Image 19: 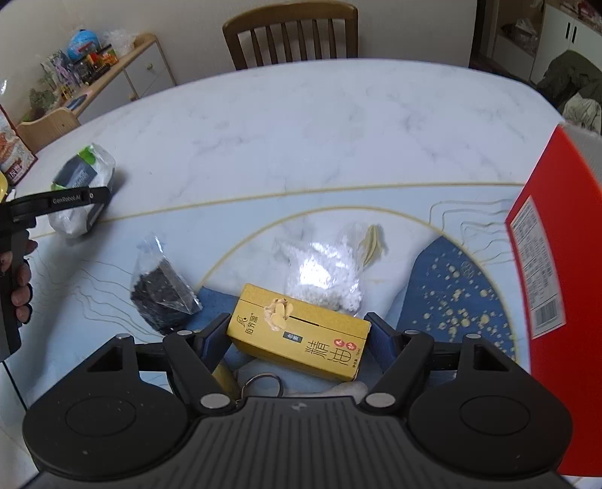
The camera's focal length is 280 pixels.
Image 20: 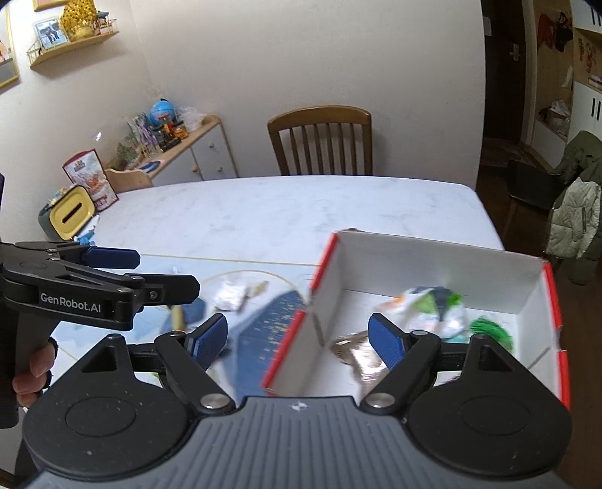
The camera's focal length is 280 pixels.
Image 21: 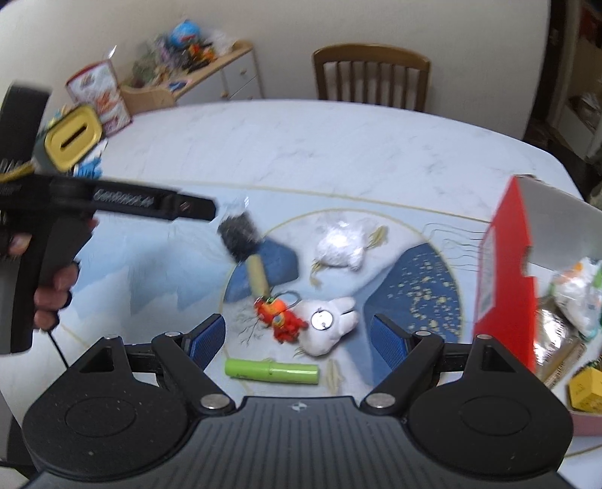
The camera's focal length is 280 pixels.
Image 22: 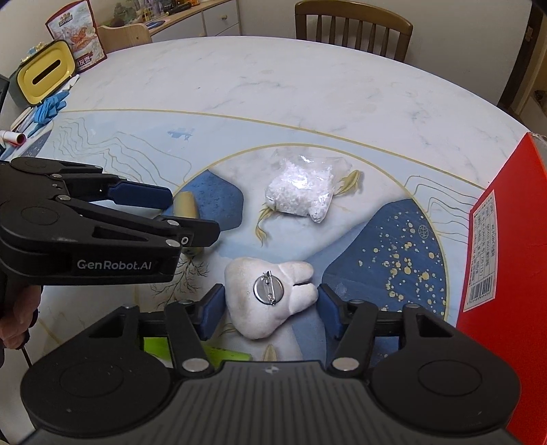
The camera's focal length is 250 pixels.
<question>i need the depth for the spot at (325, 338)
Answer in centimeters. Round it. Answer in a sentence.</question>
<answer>The camera sees the spot at (325, 338) at a depth of 15 cm.</answer>
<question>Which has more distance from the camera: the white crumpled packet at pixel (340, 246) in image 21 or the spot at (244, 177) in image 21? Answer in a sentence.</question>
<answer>Between the spot at (244, 177) in image 21 and the white crumpled packet at pixel (340, 246) in image 21, the object deeper in the scene is the spot at (244, 177) in image 21.</answer>
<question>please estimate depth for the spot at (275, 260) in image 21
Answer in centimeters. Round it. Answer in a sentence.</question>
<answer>The distance from the camera to the spot at (275, 260) in image 21 comes out to 31 cm.</answer>
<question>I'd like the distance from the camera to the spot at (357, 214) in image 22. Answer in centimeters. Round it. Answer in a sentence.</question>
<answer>In camera coordinates, the spot at (357, 214) in image 22 has a depth of 20 cm.</answer>
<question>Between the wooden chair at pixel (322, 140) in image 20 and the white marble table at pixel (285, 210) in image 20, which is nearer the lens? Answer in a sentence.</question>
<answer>Checking the white marble table at pixel (285, 210) in image 20 against the wooden chair at pixel (322, 140) in image 20, the one with less depth is the white marble table.</answer>
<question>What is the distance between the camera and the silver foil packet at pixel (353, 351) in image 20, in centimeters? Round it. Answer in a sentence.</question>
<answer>The scene depth at the silver foil packet at pixel (353, 351) in image 20 is 31 cm.</answer>
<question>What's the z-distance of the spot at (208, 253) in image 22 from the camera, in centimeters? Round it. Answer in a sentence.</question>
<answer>Along the camera's viewing axis, the spot at (208, 253) in image 22 is 19 cm out.</answer>
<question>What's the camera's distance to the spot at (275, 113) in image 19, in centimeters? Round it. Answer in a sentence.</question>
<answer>Along the camera's viewing axis, the spot at (275, 113) in image 19 is 31 cm out.</answer>
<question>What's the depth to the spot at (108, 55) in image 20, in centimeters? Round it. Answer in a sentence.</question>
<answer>The spot at (108, 55) in image 20 lies at roughly 85 cm from the camera.</answer>
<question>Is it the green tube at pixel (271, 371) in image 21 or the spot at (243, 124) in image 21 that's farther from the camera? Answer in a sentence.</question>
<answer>Looking at the green tube at pixel (271, 371) in image 21 and the spot at (243, 124) in image 21, the one further back is the spot at (243, 124) in image 21.</answer>
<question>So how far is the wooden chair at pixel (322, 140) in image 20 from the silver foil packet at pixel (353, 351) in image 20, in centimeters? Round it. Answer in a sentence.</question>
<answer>The silver foil packet at pixel (353, 351) in image 20 lies at a distance from the wooden chair at pixel (322, 140) in image 20 of about 108 cm.</answer>
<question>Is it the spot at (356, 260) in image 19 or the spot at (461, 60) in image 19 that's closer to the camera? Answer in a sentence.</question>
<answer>Of the two, the spot at (356, 260) in image 19 and the spot at (461, 60) in image 19, the one nearest the camera is the spot at (356, 260) in image 19.</answer>
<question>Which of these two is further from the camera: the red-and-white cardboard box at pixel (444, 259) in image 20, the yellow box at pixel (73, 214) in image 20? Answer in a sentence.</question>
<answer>Given the red-and-white cardboard box at pixel (444, 259) in image 20 and the yellow box at pixel (73, 214) in image 20, the farther one from the lens is the yellow box.</answer>
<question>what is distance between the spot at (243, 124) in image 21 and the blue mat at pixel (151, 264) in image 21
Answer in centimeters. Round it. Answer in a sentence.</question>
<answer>The distance from the spot at (243, 124) in image 21 to the blue mat at pixel (151, 264) in image 21 is 35 cm.</answer>
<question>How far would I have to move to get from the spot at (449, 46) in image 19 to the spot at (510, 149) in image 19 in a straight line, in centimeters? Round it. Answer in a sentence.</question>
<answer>The distance of the spot at (449, 46) in image 19 from the spot at (510, 149) in image 19 is about 101 cm.</answer>
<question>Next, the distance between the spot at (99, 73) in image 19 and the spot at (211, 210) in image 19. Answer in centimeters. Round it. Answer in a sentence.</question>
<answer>In the real scene, the spot at (99, 73) in image 19 and the spot at (211, 210) in image 19 are separated by 85 cm, point to point.</answer>
